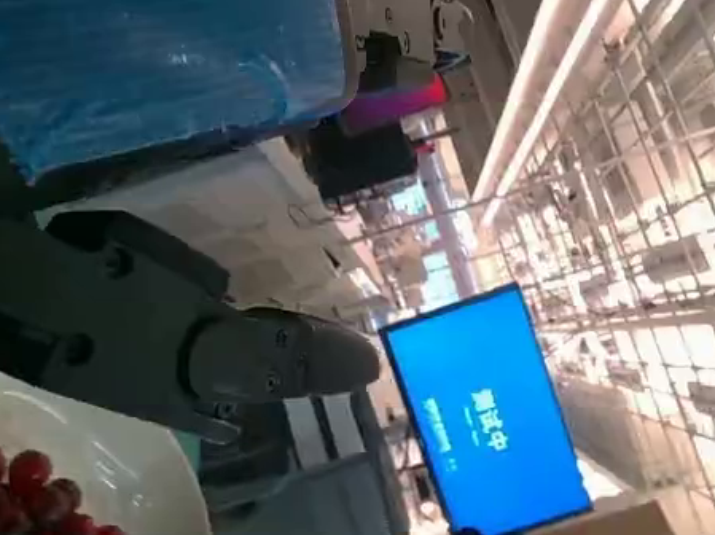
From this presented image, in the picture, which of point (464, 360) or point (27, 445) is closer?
point (27, 445)

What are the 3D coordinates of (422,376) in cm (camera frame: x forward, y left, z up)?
(143.0, -14.9, -24.9)

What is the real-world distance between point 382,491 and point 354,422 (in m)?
0.178

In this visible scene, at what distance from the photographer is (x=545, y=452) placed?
4.563 feet

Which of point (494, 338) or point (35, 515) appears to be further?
point (494, 338)

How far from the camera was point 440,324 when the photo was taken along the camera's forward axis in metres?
1.431

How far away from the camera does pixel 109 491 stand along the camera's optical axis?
39.5 centimetres

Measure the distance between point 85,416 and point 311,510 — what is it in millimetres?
957

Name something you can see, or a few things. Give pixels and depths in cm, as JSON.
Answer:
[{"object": "grapes", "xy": [32, 521], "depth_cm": 26.2}, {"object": "plate", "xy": [160, 491], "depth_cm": 41.3}, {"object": "blue screen", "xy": [484, 410], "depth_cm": 141.3}]

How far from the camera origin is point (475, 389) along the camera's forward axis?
1.418 metres

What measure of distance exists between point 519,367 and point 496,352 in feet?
0.203

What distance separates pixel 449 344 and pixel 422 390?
0.400ft

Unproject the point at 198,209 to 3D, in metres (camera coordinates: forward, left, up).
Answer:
(2.211, 0.562, 0.206)

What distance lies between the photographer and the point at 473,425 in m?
1.413

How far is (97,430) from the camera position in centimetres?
37.8

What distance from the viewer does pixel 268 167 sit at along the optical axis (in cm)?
196.2

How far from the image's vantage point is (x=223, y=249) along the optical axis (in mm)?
2872
